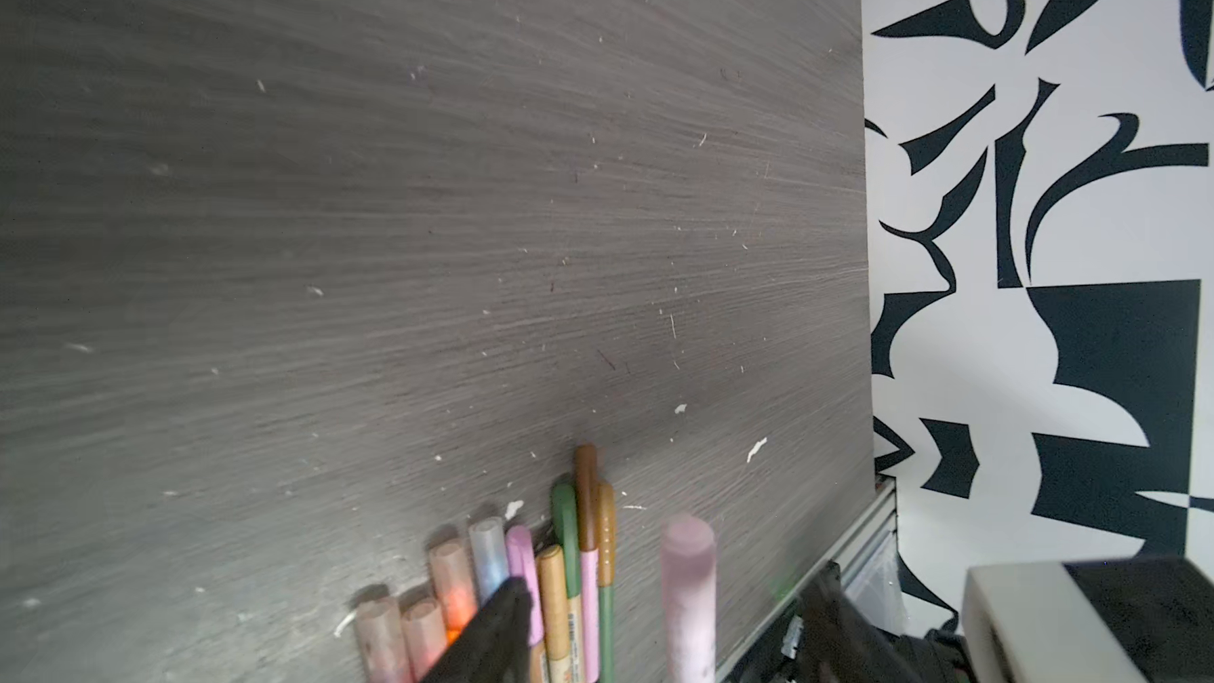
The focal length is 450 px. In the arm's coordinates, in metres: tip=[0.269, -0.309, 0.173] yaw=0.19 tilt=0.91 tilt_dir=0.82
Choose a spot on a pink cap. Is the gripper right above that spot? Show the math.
Pink cap: at (516, 538)
Where the gripper would land: (402, 474)
Offset right in the picture ≈ 0.051 m
Offset up in the picture ≈ -0.038 m
Picture right, in the arm's axes = (cos(yaw), sin(yaw)) = (cos(0.19), sin(0.19)) = (0.982, 0.189)
Picture up, in the arm's axes = (-sin(yaw), cos(yaw)) = (-0.189, 0.982)
Move = offset right × picture right + offset up × picture up = 0.051 × (0.982, 0.189) + (-0.038) × (-0.189, 0.982) = (0.057, -0.028) m
Target = tip + move = (0.269, -0.309) + (0.057, -0.028) = (0.326, -0.337) m
Distance to move = √(0.057² + (-0.028)²) = 0.064 m
Lined up (within 0.02 m)? 0.064 ≥ 0.02, so no
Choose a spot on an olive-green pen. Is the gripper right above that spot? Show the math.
Olive-green pen: at (607, 518)
Where the gripper would land: (402, 474)
Offset right in the picture ≈ 0.109 m
Offset up in the picture ≈ -0.042 m
Picture right, in the arm's axes = (cos(yaw), sin(yaw)) = (cos(0.19), sin(0.19)) = (0.982, 0.189)
Picture up, in the arm's axes = (-sin(yaw), cos(yaw)) = (-0.189, 0.982)
Move = offset right × picture right + offset up × picture up = 0.109 × (0.982, 0.189) + (-0.042) × (-0.189, 0.982) = (0.115, -0.021) m
Target = tip + move = (0.269, -0.309) + (0.115, -0.021) = (0.384, -0.330) m
Distance to move = √(0.115² + (-0.021)²) = 0.117 m
Lined up (within 0.02 m)? 0.117 ≥ 0.02, so no
